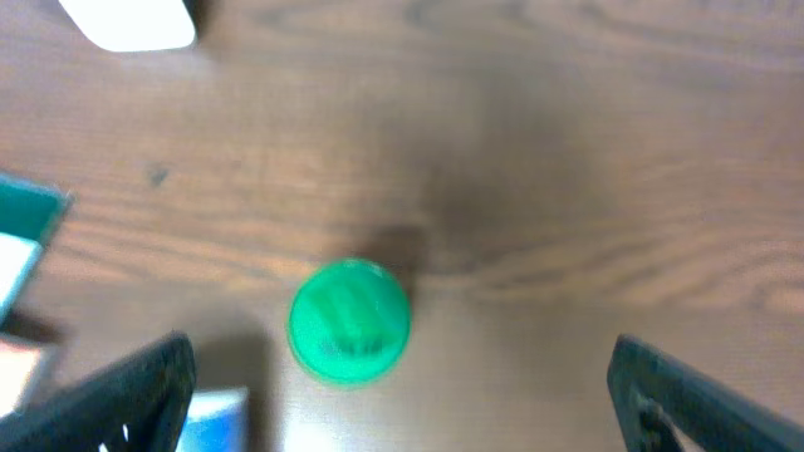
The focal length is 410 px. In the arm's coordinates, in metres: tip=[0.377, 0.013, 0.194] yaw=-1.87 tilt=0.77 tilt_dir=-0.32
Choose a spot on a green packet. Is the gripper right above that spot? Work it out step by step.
Green packet: pixel (34, 202)
Spot straight below the gripper: (393, 371)
Offset right in the image ≈ -0.275 m
Offset up in the image ≈ 0.117 m
Image right, in the arm's axes = (cos(yaw), sin(yaw)) = (cos(-1.87), sin(-1.87)) = (-0.295, -0.956)
Image up, in the arm's axes = (-sin(yaw), cos(yaw)) = (0.956, -0.295)
Move = offset right * image right + offset up * image up = -0.275 * (-0.295, -0.956) + 0.117 * (0.956, -0.295) = (0.193, 0.228) m
Target = tip + move = (0.377, 0.013) + (0.193, 0.228) = (0.570, 0.241) m
Distance to move = sqrt(0.193^2 + 0.228^2) = 0.299 m
Lined up (within 0.02 m)? 0.299 >= 0.02, so no
